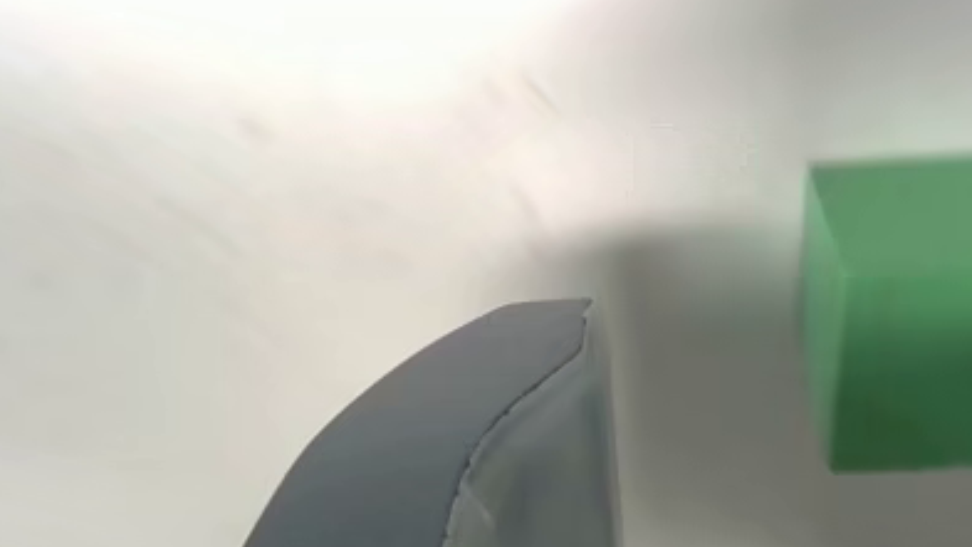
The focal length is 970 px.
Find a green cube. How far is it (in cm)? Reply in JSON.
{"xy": [955, 273], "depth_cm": 14.1}
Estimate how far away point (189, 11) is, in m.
0.162
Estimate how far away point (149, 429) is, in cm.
21.9
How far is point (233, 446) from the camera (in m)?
0.221
